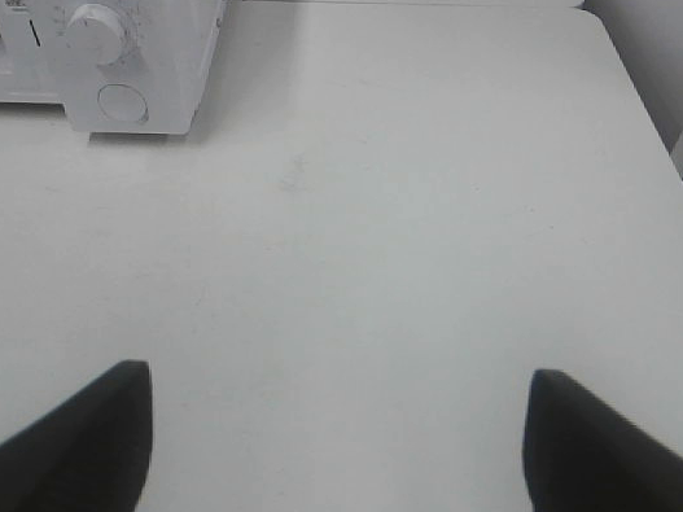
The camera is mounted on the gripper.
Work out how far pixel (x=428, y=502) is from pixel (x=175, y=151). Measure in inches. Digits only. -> 13.2
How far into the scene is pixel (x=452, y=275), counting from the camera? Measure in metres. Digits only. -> 0.449
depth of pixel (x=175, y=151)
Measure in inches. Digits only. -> 20.9
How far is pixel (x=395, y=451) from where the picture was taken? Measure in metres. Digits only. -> 0.366
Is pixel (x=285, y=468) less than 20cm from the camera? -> Nope
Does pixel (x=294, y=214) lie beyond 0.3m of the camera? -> Yep
